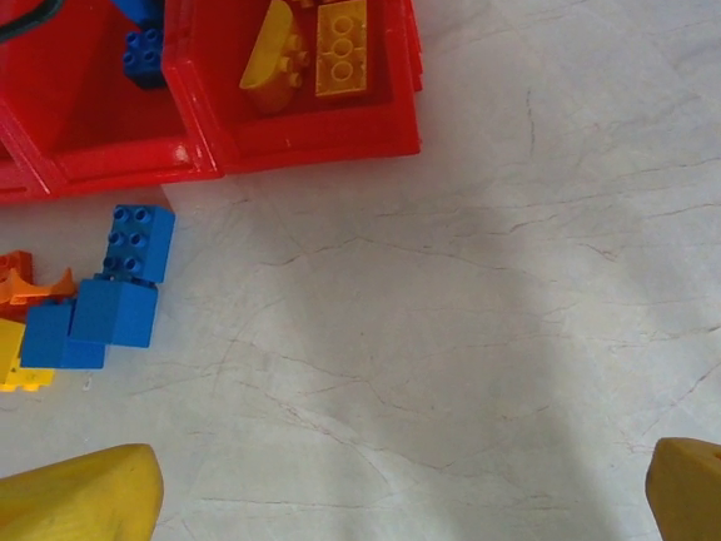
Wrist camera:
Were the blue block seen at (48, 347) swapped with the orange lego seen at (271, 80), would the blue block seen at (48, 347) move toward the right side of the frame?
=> Yes
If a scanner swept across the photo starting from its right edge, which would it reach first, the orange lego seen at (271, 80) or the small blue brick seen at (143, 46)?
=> The orange lego
